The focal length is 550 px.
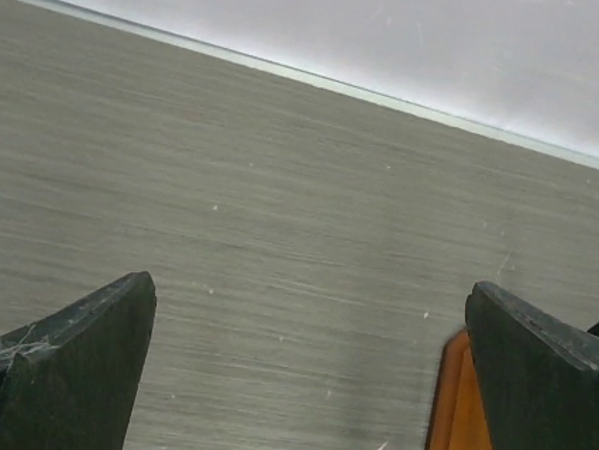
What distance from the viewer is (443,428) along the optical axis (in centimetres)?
43.0

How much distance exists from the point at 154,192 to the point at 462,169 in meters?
0.302

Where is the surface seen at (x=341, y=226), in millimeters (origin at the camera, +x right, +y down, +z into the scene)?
(38, 1, 489)

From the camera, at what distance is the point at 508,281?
514 mm

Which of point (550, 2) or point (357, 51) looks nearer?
point (550, 2)

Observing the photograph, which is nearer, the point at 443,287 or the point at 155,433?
the point at 155,433

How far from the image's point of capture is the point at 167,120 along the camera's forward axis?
1.589 ft

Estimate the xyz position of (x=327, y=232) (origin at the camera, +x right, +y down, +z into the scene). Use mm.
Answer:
(25, 6, 483)

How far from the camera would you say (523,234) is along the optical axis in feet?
1.775

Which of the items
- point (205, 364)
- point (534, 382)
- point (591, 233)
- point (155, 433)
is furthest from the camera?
point (591, 233)

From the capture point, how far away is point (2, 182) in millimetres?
424

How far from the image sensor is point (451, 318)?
48.1cm

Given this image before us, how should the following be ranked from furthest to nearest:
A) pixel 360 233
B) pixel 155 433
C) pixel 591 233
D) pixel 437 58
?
1. pixel 591 233
2. pixel 437 58
3. pixel 360 233
4. pixel 155 433

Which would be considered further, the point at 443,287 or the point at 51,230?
the point at 443,287

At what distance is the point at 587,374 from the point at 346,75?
1.669ft

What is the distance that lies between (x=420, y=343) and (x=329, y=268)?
100 mm

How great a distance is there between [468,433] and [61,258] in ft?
1.115

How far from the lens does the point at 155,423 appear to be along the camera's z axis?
15.14 inches

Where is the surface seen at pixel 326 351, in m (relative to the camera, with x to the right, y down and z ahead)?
(0.021, 0.101, 0.438)

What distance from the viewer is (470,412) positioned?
43.7 centimetres

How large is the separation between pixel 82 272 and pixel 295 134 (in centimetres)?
22.2

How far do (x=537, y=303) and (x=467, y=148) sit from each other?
17.1cm

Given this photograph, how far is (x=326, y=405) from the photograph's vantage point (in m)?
0.421
